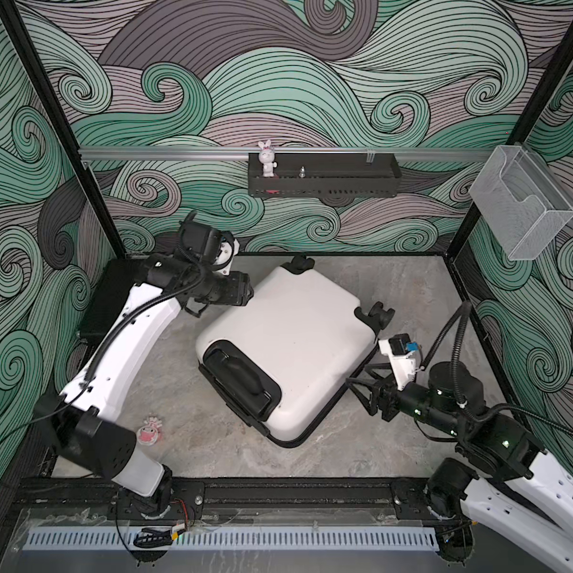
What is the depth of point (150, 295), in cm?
48.9
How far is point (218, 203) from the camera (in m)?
1.121
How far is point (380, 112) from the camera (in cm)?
90.0
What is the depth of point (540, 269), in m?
0.875
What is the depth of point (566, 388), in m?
0.801
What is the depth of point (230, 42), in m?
0.785
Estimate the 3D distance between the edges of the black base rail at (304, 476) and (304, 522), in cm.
8.5
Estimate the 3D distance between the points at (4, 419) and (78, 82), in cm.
78.9
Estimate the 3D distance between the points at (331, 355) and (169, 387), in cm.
45.6
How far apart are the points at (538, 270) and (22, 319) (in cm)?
125.7
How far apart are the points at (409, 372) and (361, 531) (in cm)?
37.5
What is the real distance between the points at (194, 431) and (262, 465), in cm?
18.4
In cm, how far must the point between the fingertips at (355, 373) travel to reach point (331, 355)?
6.7
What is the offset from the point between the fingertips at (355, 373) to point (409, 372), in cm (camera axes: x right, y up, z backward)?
7.3, 2.5, 8.8
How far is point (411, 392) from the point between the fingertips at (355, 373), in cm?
12.4
